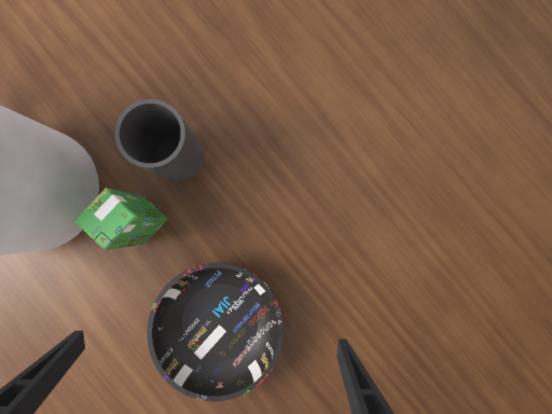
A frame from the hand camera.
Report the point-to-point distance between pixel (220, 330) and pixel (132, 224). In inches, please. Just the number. 3.7
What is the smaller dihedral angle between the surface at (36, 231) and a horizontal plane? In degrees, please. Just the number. 90
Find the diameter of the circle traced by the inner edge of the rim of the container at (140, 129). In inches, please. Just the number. 1.2
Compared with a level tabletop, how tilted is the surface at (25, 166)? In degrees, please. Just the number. 90
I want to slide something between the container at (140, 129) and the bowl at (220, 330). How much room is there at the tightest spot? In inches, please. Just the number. 2.2
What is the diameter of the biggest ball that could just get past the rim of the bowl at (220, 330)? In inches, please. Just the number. 3.0
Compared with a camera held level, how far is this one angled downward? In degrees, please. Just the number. 86
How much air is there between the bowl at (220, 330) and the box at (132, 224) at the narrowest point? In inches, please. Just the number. 1.2
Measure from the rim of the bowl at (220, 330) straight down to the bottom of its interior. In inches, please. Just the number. 0.7
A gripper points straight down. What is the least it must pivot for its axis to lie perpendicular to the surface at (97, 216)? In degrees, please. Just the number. 0
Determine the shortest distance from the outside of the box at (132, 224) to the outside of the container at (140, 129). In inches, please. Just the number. 0.7
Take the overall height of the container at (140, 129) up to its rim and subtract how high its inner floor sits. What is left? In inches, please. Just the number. 2.1
